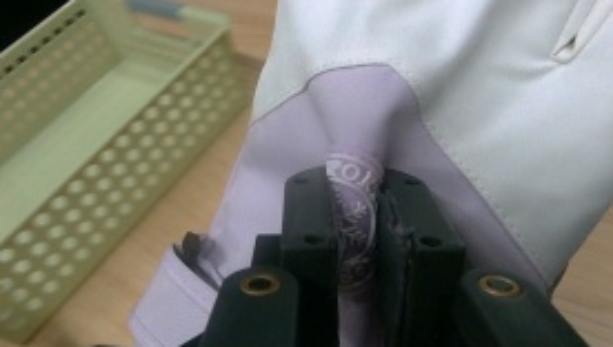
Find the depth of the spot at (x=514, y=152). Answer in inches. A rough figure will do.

4 in

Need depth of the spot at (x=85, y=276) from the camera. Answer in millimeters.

355 mm

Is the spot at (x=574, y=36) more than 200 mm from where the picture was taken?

nope

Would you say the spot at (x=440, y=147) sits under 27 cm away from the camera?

yep

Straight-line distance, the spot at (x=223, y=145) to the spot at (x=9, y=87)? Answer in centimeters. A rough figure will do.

22 cm

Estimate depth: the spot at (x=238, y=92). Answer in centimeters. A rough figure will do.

42 cm

